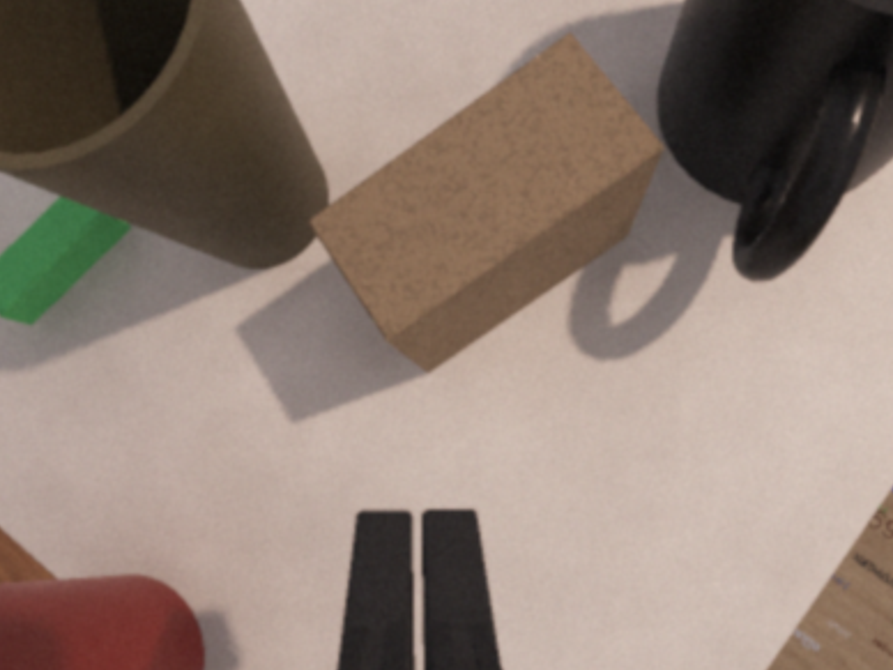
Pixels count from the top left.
so is the spot at (x=134, y=134) left of the tool tip or what
Return a boolean. Answer: True
The mug at (x=806, y=37), the block at (x=49, y=259): which is nearer to the fingertips? Answer: The mug is the nearer one.
What's the planar correction from the current tool axis to the cup at (x=84, y=56)? Answer: 3.4 inches to the left and 2.7 inches up, then it's aligned.
Which one is closer to the fingertips here, the box at (x=493, y=206) or the spot at (x=288, y=67)? Answer: Closest is the box at (x=493, y=206).
From this vantage point, how far off is the cup at (x=84, y=56)? Answer: It's 7.0 inches away.
Would the gripper still be short of the spot at (x=134, y=134) after advancing 5 inches in the direction it points? Return a boolean. Answer: False
